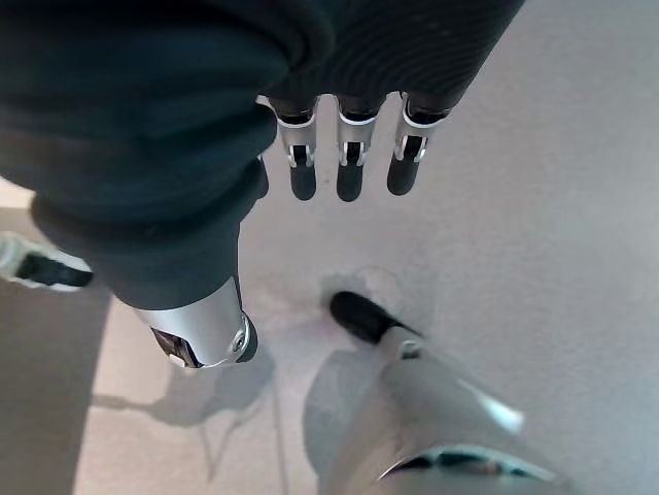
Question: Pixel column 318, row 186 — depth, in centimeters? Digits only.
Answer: 65.2

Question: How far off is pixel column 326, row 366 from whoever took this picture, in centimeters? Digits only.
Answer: 60.6

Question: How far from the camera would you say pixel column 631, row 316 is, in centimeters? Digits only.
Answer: 58.1

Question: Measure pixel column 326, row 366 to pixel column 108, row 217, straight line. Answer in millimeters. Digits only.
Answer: 574

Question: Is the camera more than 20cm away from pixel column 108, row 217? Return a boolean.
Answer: False

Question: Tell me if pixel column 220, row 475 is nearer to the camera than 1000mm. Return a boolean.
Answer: True

